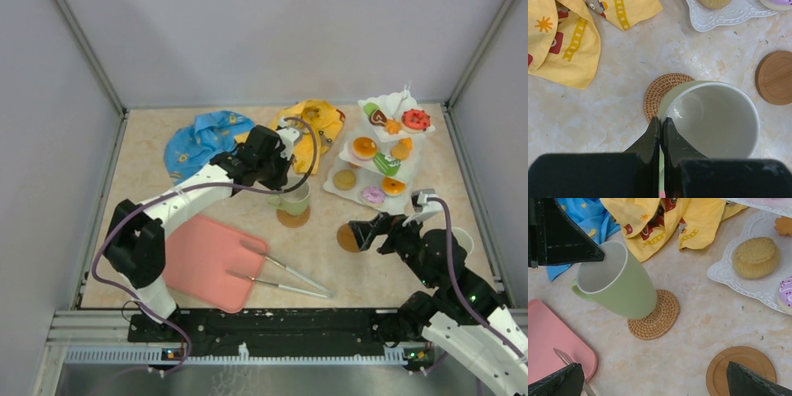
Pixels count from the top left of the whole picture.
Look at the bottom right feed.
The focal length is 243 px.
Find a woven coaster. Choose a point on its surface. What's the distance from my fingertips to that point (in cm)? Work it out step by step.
Where the fingertips would meet: at (654, 366), depth ≈ 14.9 cm
Woven coaster: at (656, 319), depth ≈ 41.8 cm
Forward = object depth − fingertip depth = 41.8 − 14.9 = 26.9 cm
Right of the fingertips ≈ -0.5 cm
Down from the fingertips ≈ -4.3 cm
Distance = √(forward² + right² + down²) = √(26.9² + (-0.5)² + (-4.3)²) = 27.2 cm
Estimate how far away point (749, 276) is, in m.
0.360
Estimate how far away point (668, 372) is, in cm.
37.4
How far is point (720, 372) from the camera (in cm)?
33.5
